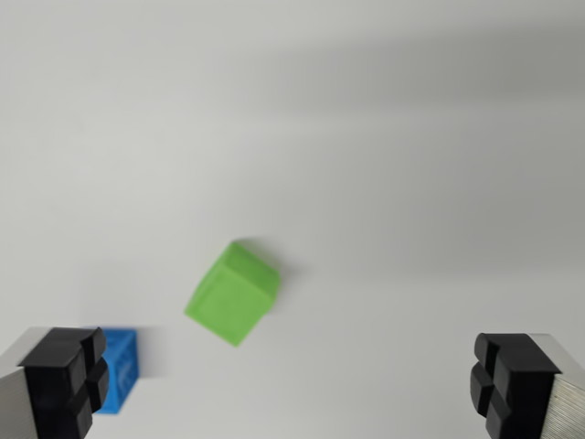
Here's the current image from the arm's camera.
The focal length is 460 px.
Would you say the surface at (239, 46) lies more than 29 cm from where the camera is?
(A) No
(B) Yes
B
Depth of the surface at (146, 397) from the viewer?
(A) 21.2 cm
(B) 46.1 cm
B
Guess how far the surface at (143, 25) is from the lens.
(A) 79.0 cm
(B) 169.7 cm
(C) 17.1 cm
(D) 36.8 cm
D
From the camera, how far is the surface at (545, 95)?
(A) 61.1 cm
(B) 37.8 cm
B
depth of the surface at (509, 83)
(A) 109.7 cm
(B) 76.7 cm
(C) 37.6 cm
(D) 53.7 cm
C
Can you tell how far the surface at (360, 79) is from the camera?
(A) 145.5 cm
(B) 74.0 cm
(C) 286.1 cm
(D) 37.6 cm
D
